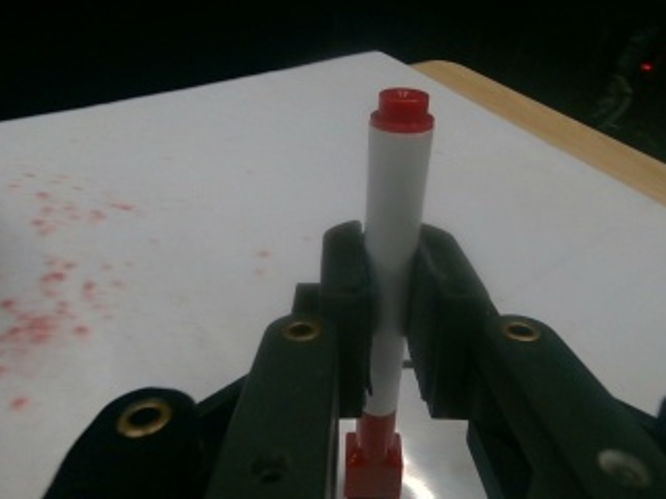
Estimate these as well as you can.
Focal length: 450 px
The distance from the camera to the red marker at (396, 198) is 82 millimetres.
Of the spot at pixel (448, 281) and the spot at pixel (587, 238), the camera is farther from the spot at pixel (587, 238).
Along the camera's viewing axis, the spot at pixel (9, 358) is 170 millimetres out.
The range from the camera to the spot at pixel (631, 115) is 1517 millimetres.
